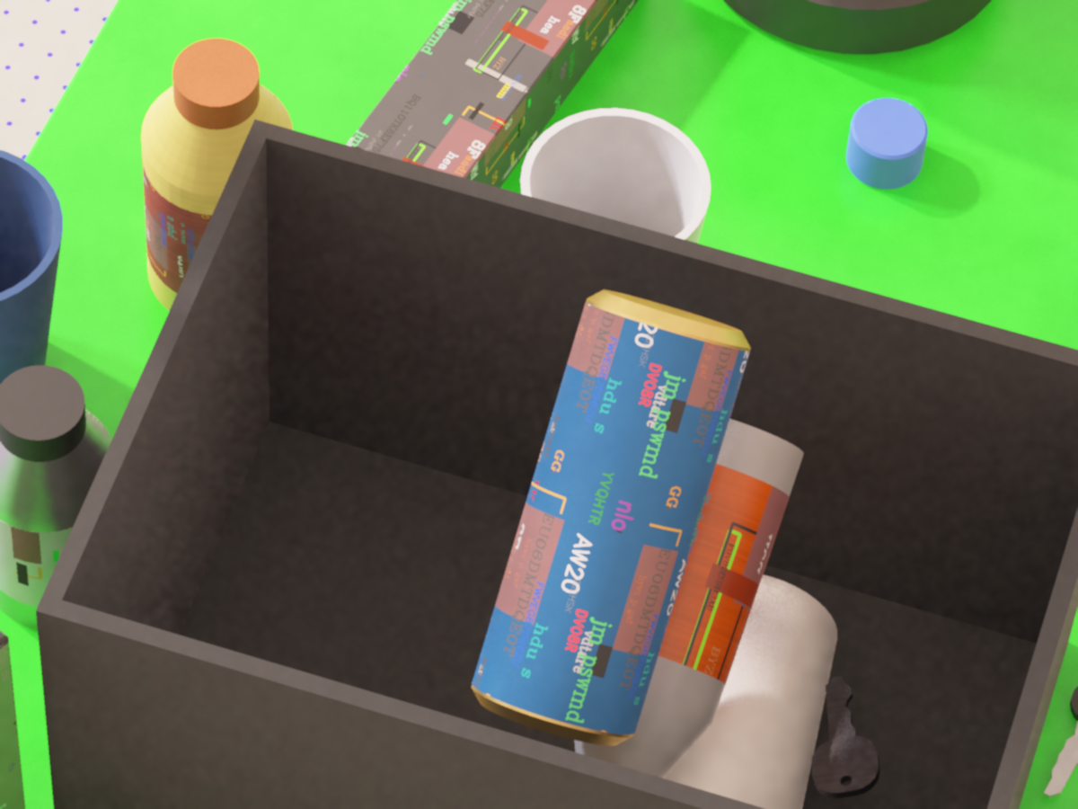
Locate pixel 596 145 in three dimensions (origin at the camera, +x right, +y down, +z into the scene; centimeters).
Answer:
(2.0, -9.0, 163.6)

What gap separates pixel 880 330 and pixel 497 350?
147 mm

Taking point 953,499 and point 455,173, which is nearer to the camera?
point 953,499

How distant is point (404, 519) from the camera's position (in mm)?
1659

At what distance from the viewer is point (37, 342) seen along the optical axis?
1648mm

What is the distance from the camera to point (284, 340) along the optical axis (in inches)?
64.35

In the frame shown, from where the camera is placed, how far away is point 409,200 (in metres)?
1.545

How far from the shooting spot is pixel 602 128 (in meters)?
1.630

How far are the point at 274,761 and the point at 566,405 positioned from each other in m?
0.145

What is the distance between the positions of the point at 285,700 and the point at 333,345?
223mm

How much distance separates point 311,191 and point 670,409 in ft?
0.606

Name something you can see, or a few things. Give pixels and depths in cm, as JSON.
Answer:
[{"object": "bottle", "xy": [41, 479], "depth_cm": 156.3}, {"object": "cylinder", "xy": [887, 143], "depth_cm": 173.9}]

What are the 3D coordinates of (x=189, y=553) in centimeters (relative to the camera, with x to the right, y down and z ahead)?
(-11.9, 5.1, 160.8)

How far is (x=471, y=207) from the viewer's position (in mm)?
1537

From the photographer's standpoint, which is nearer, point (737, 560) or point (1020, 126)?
point (737, 560)

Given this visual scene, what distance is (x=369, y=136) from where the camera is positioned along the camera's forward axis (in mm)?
1708

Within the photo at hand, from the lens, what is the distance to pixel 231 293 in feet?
5.105

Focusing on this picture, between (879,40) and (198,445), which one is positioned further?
(879,40)
